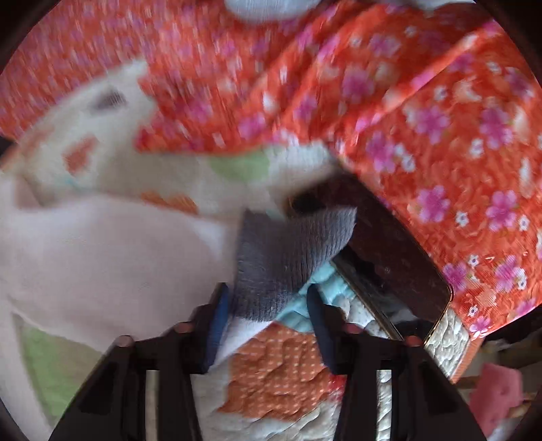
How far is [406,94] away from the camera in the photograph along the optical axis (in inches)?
4.11

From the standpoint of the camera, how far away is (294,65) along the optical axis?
159 mm

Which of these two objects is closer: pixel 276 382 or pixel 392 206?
pixel 276 382

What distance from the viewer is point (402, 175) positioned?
0.140 m

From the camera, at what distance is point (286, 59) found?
0.156 m

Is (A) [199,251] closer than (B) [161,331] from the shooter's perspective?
No

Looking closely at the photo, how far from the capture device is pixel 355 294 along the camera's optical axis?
13.2 cm

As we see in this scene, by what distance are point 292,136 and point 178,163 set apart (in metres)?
0.115

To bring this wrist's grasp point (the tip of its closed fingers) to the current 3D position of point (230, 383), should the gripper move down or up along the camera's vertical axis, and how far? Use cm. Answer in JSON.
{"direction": "down", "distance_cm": 5.8}

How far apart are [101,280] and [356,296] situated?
195 millimetres

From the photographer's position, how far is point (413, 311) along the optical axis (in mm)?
122

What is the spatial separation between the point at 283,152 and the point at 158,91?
20.9 cm

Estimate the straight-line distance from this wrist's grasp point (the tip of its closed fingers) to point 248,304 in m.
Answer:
0.016

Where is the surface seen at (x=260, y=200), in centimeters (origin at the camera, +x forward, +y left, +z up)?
(16.7, 0.6, 2.6)

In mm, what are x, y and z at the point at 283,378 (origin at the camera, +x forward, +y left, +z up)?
(109, -10, -92)

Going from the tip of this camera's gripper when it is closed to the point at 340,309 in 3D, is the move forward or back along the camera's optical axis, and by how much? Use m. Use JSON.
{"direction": "back", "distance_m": 0.040}

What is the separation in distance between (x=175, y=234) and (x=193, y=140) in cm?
10.0

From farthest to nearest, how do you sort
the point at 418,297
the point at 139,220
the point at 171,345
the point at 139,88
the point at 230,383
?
the point at 139,88 → the point at 139,220 → the point at 418,297 → the point at 230,383 → the point at 171,345

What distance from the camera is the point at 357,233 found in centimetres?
15.1

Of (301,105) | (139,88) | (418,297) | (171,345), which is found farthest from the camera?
(139,88)

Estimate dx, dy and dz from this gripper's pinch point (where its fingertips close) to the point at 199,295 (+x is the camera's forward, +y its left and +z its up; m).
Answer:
(0.001, 0.047, -0.005)

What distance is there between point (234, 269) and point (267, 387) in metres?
0.085

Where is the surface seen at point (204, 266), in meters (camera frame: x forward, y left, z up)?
(0.140, 0.044, -0.023)

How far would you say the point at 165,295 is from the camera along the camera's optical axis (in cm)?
12.7

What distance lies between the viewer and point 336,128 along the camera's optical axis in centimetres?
16.2

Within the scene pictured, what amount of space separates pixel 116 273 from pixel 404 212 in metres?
0.237

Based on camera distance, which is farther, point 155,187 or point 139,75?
point 139,75
